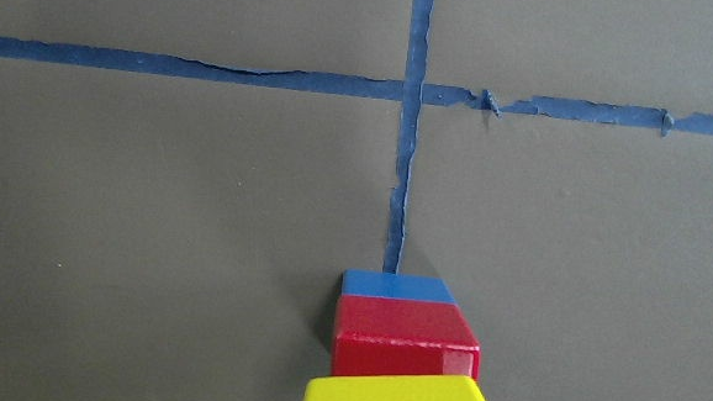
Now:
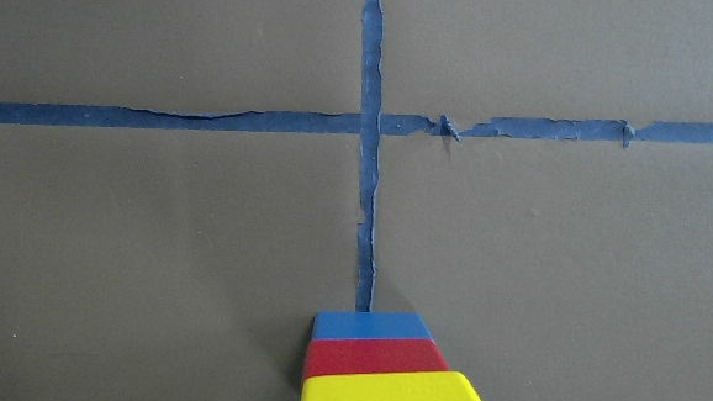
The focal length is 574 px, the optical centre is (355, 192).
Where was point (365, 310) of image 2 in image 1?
[392, 271]
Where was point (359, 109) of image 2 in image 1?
[403, 76]
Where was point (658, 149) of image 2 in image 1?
[695, 141]
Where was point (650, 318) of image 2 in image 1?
[668, 305]
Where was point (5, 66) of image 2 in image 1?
[66, 7]
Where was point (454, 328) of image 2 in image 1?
[476, 297]
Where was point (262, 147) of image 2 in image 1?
[305, 106]
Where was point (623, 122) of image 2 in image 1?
[663, 111]
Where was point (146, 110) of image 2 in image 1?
[197, 61]
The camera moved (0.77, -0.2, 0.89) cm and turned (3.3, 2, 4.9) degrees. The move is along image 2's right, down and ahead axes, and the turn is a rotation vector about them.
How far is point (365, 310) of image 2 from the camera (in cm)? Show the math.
In image 1: (392, 271)
Lens distortion: small
Without the rotation = (392, 271) rotated by (-3.3, -2, -4.9) degrees = (380, 302)
Parallax in x = 380 - 365 = 15 px
Pixels from centre = 380 - 355 = 25 px
Depth = (focal length * move right - pixels from centre * move ahead) / parallax = (574 * 0.77 - 25 * 0.89) / 15 = (441.98 - 22.25) / 15 = 419.73 / 15 = 28.0 cm
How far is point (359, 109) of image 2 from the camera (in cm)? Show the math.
In image 1: (403, 76)
Lens distortion: small
Without the rotation = (403, 76) rotated by (-3.3, -2, -4.9) degrees = (374, 107)
Parallax in x = 374 - 359 = 15 px
Pixels from centre = 374 - 355 = 19 px
Depth = (focal length * move right - pixels from centre * move ahead) / parallax = (574 * 0.77 - 19 * 0.89) / 15 = (441.98 - 16.91) / 15 = 425.07 / 15 = 28.3 cm
